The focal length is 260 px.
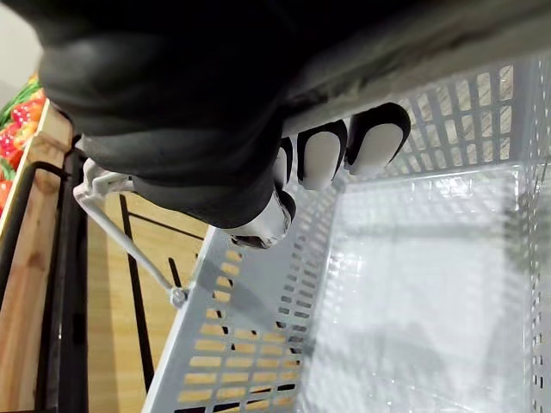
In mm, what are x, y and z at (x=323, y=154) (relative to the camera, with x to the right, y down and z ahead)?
(21, -23, 101)

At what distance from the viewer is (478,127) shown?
24.5cm

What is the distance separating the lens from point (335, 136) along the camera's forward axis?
94mm

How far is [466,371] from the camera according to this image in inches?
9.16

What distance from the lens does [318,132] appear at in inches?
3.66

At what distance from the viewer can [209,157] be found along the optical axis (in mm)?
59

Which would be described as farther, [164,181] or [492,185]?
[492,185]

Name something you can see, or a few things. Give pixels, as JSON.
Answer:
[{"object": "slotted plastic basket", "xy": [250, 343]}]

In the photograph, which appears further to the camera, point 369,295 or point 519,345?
point 369,295

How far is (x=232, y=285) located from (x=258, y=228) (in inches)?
5.52

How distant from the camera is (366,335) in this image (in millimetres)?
287

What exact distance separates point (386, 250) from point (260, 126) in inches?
11.61

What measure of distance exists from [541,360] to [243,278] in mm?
247

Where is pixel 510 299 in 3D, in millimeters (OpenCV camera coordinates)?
(223, 79, 235)

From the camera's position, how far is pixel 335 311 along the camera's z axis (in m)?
0.316

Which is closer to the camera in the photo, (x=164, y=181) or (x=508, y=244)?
(x=164, y=181)

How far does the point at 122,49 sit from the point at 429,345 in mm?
321

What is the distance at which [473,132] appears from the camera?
0.251 metres
